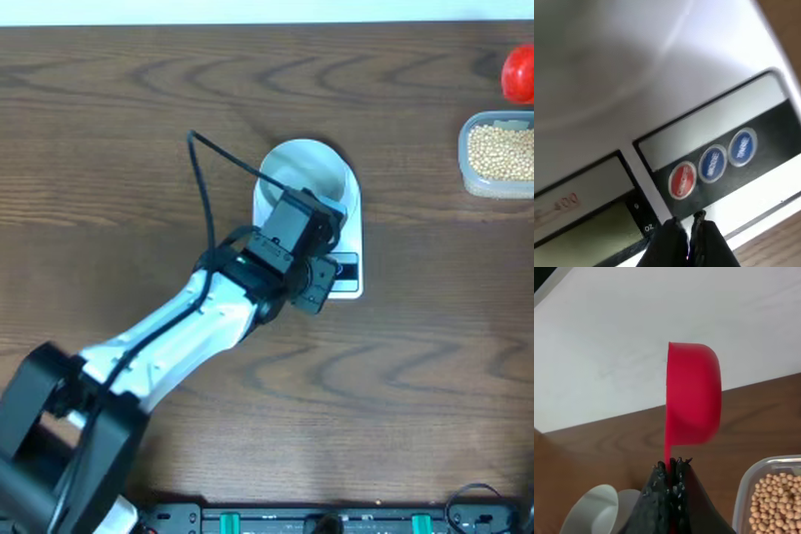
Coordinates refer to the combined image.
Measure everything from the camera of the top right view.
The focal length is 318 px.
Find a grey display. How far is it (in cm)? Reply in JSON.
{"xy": [572, 244], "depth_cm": 12.6}
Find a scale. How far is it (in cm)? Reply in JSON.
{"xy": [758, 40], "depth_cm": 13.5}
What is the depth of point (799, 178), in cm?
14.0
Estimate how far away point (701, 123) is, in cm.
13.2
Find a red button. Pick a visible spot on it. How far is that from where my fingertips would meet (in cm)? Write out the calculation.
Where the fingertips would meet: at (687, 239), depth ≈ 9.5 cm
Red button: at (683, 180), depth ≈ 13.2 cm
Ahead = object depth - fingertip depth = 13.2 - 9.5 = 3.7 cm
Right of the fingertips ≈ -0.2 cm
Down from the fingertips ≈ -1.2 cm
Distance = √(ahead² + right² + down²) = √(3.7² + (-0.2)² + (-1.2)²) = 3.9 cm
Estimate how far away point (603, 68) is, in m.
0.12
